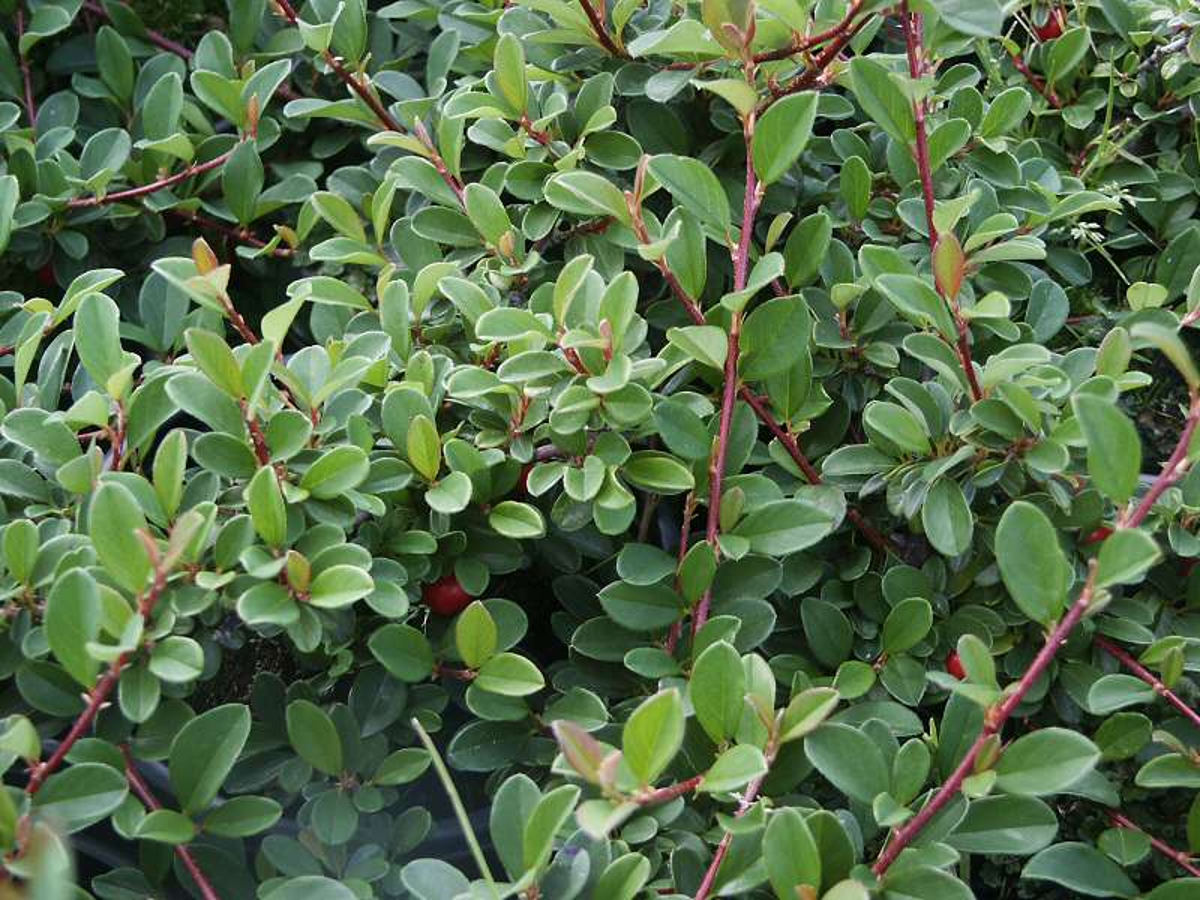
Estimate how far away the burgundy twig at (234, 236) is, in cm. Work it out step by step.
Opposite edges: (170, 214), (292, 233)
Actual size ≈ 2.9 cm
Size in pixels = √((292 − 170)² + (233 − 214)²) = 123 px
Focal length ≈ 2710 px
Distance = focal length × actual size / size in pixels = 2710 × 2.9 / 123 = 63.9 cm
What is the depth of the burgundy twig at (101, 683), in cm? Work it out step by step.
Opposite edges: (175, 556), (30, 796)
Actual size ≈ 4.9 cm
Size in pixels = √((175 − 30)² + (796 − 556)²) = 280 px
Distance = focal length × actual size / size in pixels = 2710 × 4.9 / 280 = 47.4 cm
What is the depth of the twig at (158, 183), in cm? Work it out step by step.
Opposite edges: (65, 205), (244, 144)
Actual size ≈ 4.3 cm
Size in pixels = √((244 − 65)² + (205 − 144)²) = 189 px
Distance = focal length × actual size / size in pixels = 2710 × 4.3 / 189 = 61.7 cm
